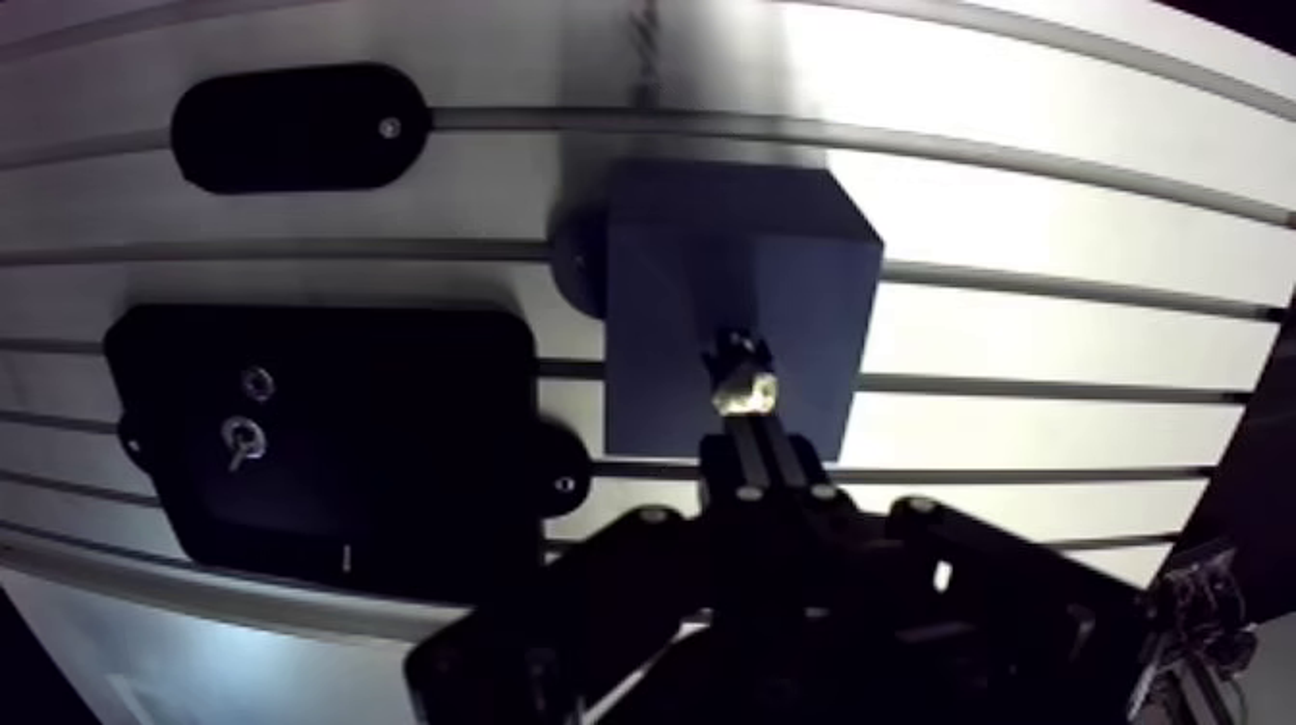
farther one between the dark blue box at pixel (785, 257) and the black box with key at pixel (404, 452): The black box with key.
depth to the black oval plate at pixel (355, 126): 23.4 centimetres.
